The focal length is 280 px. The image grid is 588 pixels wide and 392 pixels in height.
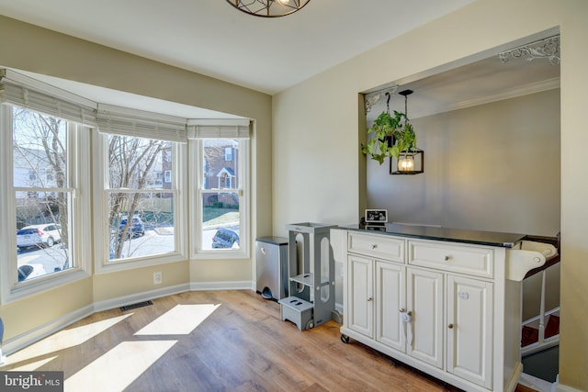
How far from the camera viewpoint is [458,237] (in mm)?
1800

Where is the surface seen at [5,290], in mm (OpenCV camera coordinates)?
(-2321, 760, 2279)

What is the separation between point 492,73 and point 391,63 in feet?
4.29

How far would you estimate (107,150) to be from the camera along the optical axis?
318 centimetres

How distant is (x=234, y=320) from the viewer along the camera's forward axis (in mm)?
2846

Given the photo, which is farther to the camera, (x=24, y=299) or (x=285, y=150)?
(x=285, y=150)

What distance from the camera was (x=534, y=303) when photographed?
348 centimetres

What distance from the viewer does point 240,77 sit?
10.6ft

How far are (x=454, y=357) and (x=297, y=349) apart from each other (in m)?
1.15

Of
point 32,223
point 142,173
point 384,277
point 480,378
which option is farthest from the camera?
point 142,173

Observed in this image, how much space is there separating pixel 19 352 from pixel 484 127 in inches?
212

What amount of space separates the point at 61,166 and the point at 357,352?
3275 millimetres

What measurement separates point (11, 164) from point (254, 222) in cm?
236

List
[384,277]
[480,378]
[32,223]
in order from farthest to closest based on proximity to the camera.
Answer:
[32,223] > [384,277] > [480,378]

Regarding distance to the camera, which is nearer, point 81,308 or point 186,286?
point 81,308

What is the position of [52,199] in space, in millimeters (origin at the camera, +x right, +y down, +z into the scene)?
(-2324, 35, 2734)

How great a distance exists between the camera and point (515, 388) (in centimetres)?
185

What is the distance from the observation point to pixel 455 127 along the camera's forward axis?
13.3ft

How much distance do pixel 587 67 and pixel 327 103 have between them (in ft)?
6.45

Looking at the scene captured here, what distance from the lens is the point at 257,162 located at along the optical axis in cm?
370

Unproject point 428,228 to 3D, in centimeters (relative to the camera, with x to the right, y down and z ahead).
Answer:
(104, 25, 220)

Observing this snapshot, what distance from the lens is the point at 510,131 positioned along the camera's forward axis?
11.5ft
